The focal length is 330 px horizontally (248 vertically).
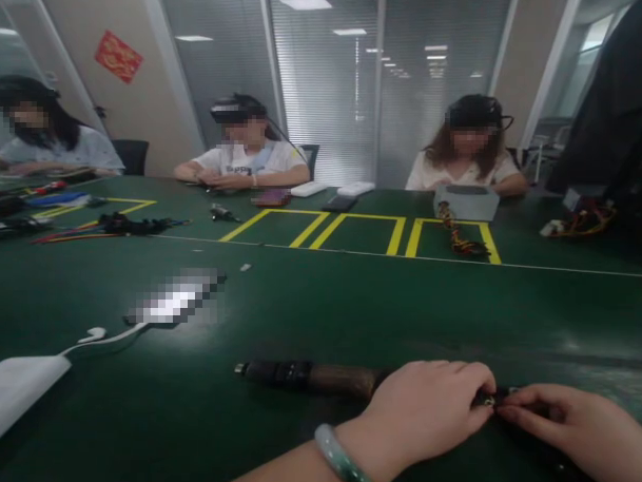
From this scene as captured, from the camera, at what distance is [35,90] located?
1.687 meters

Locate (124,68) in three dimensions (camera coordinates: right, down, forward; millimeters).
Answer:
(-1645, -1941, 3138)

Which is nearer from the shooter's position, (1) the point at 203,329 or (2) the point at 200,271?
(1) the point at 203,329

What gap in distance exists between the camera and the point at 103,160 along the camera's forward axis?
182.0 centimetres

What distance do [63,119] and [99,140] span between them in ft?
0.569

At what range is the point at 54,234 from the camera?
85.8 centimetres

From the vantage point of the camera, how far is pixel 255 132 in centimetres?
143.2

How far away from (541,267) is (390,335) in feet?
1.225

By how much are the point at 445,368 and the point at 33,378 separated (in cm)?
44.0

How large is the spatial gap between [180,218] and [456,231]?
0.716 metres

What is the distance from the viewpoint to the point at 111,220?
91.5cm

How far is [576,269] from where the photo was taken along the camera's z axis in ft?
1.840

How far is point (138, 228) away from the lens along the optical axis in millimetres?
864

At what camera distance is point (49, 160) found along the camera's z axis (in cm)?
175.8

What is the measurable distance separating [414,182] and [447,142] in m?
0.229

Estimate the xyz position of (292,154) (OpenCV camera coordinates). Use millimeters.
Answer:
(-109, -478, 1430)

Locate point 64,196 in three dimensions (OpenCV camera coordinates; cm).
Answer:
(-82.5, -18.5, 118.2)

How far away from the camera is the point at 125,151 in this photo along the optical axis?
189.8 cm

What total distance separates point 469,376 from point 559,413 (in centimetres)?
11.3
